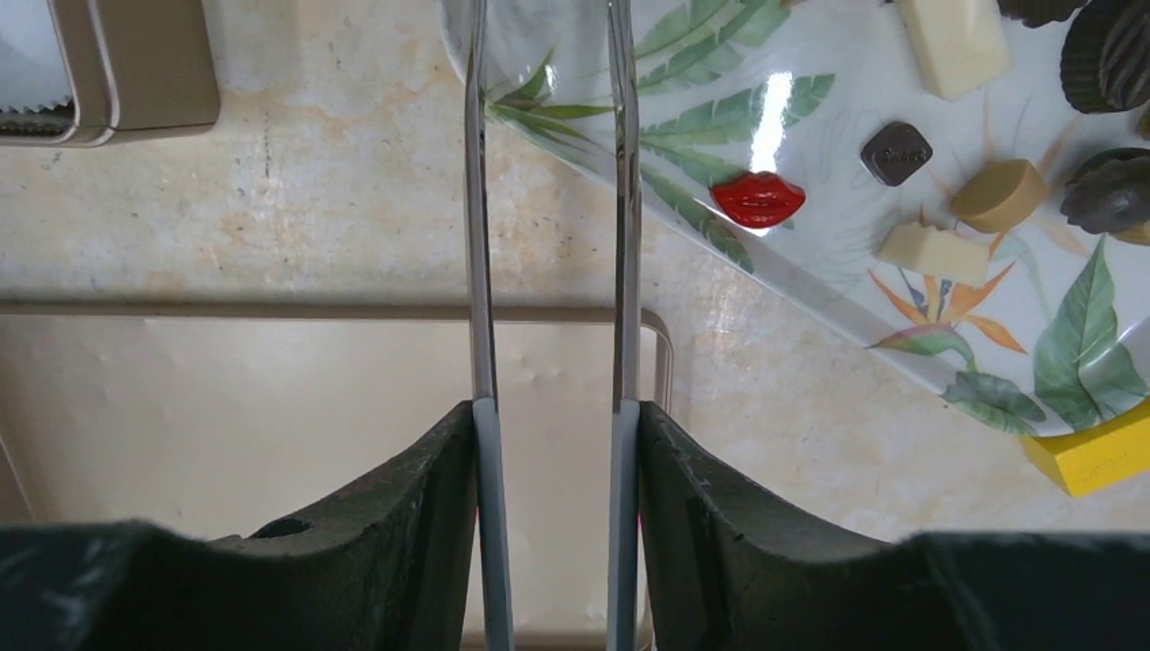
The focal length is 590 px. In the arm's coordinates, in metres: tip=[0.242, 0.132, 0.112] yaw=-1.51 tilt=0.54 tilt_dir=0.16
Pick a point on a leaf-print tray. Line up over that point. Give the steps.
Leaf-print tray: at (776, 77)
Going straight down, the gripper lands at: (578, 300)
Gap right in the picture: about 0.068 m
Gap up in the picture: about 0.085 m
Picture right, in the arm's axes = (cos(yaw), sin(yaw)) = (cos(-1.51), sin(-1.51)) = (0.061, -0.998)
Picture up, in the arm's axes = (-sin(yaw), cos(yaw)) = (0.998, 0.061)
Move = gap right * picture right + gap up * picture up = 0.068 * (0.061, -0.998) + 0.085 * (0.998, 0.061) = (0.089, -0.063) m
Target = tip + move = (0.242, 0.132) + (0.089, -0.063) = (0.331, 0.069) m
Distance to move = sqrt(0.089^2 + (-0.063)^2) = 0.109 m
Lined up to begin with (within 0.02 m)? 0.109 >= 0.02, so no
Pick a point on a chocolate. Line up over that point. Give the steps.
Chocolate: at (897, 152)
Going straight down, the gripper lands at: (578, 300)
Gap right in the picture: about 0.112 m
Gap up in the picture: about 0.061 m
Picture right, in the arm's axes = (cos(yaw), sin(yaw)) = (cos(-1.51), sin(-1.51)) = (0.061, -0.998)
Picture up, in the arm's axes = (-sin(yaw), cos(yaw)) = (0.998, 0.061)
Move = gap right * picture right + gap up * picture up = 0.112 * (0.061, -0.998) + 0.061 * (0.998, 0.061) = (0.068, -0.108) m
Target = tip + move = (0.242, 0.132) + (0.068, -0.108) = (0.310, 0.024) m
Distance to move = sqrt(0.068^2 + (-0.108)^2) = 0.128 m
Lined up to begin with (within 0.02 m)? 0.128 >= 0.02, so no
